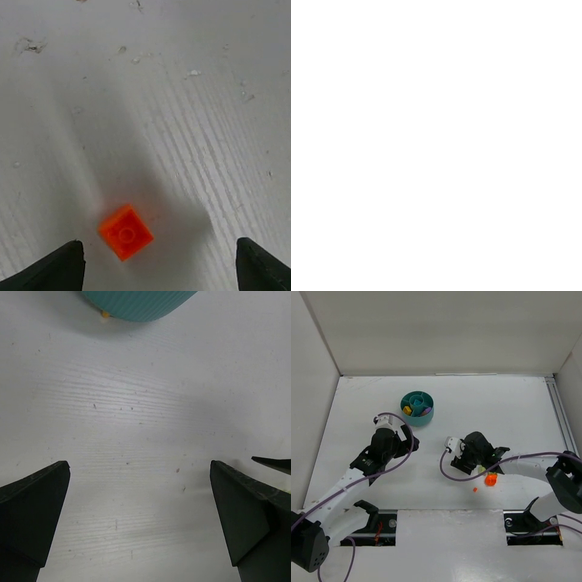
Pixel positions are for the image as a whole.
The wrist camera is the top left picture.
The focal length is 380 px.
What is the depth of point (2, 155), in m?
0.148
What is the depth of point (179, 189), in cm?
16.4
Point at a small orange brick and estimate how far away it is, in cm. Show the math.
Position in the image: (126, 231)
Opposite edges: (111, 214), (138, 251)
Size in pixels = √((138 − 111)² + (251 − 214)²) = 46 px
Real size ≈ 1.8 cm
Depth = focal length × real size ÷ size in pixels = 380 × 1.8 ÷ 46 = 14.9 cm
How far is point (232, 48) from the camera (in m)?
0.158
